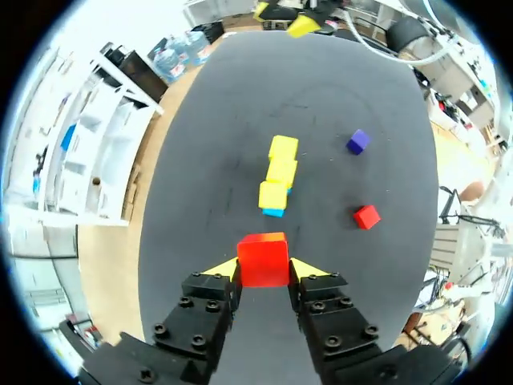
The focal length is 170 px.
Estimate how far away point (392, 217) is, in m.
0.250
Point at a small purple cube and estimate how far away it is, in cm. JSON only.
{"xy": [361, 139], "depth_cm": 25.1}
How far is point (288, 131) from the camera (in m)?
0.305
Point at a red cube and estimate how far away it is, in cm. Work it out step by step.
Location: (262, 253)
Opposite edges: (238, 262), (288, 258)
Apparent size = √((288 − 238)² + (262 − 258)²) = 50 px
True size ≈ 3.1 cm
Distance from the camera = focal length × true size / apparent size = 170 × 3.1 / 50 = 10.5 cm
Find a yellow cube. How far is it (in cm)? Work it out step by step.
Location: (273, 192)
Opposite edges: (259, 194), (286, 196)
Apparent size = √((286 − 259)² + (196 − 194)²) = 27 px
True size ≈ 3.2 cm
Distance from the camera = focal length × true size / apparent size = 170 × 3.2 / 27 = 20.1 cm
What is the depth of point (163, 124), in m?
1.212
